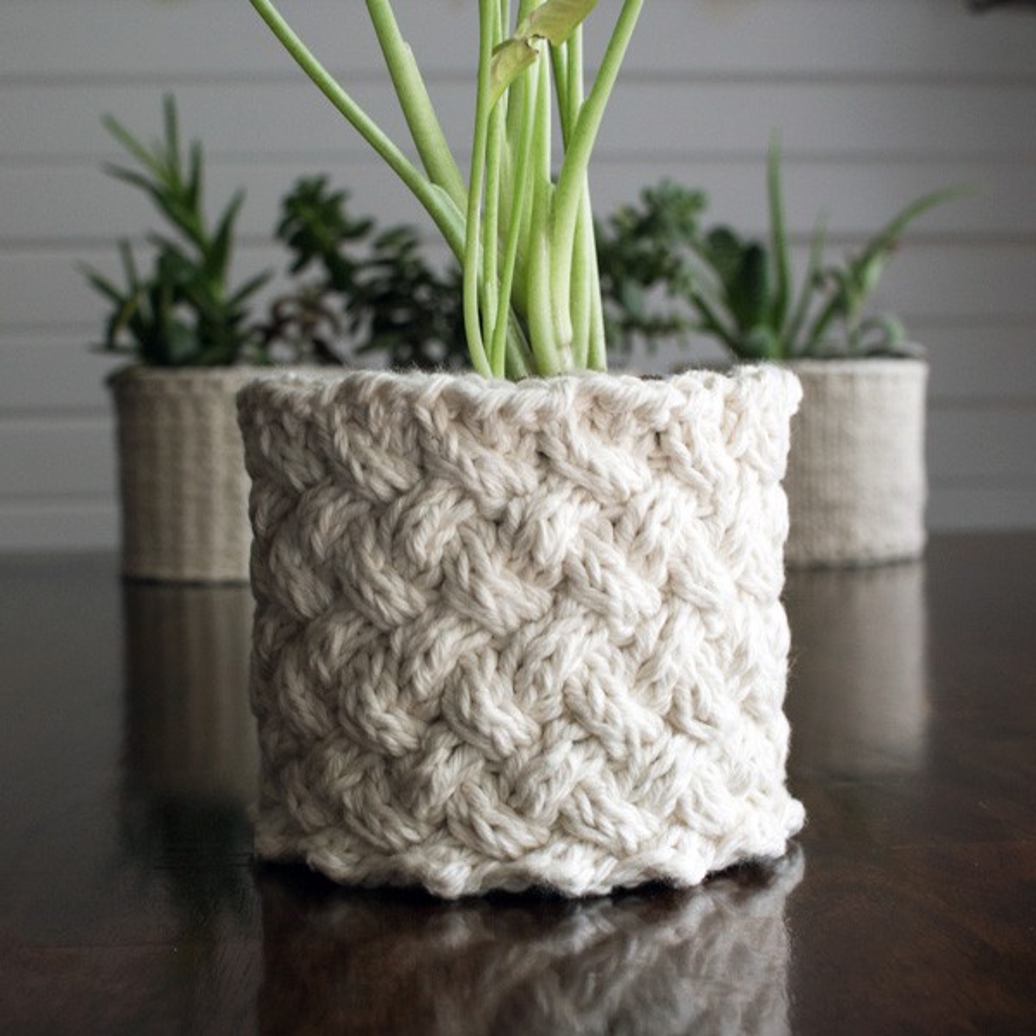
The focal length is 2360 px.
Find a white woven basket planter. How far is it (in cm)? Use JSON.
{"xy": [518, 627], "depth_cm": 49.1}
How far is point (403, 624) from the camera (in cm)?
49.4
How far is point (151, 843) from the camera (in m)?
0.54
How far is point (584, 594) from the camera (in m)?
0.49
